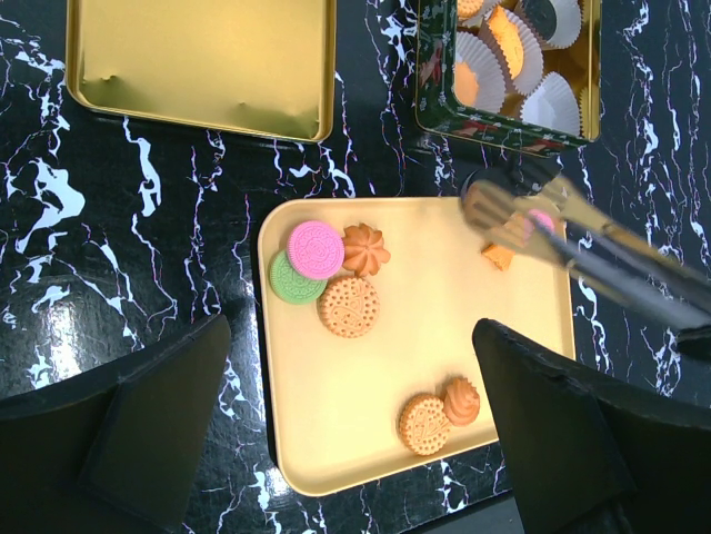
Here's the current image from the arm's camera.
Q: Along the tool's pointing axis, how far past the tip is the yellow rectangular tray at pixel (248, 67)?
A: 23.8 cm more.
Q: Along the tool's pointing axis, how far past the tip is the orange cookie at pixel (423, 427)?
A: 5.1 cm more.
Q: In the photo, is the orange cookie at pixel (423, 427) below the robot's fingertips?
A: Yes.
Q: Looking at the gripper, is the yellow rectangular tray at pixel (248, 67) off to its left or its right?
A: I'd say left.
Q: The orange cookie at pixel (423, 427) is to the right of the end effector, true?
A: Yes.
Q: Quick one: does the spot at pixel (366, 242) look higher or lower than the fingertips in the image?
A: In the image, the spot at pixel (366, 242) appears higher than the fingertips.
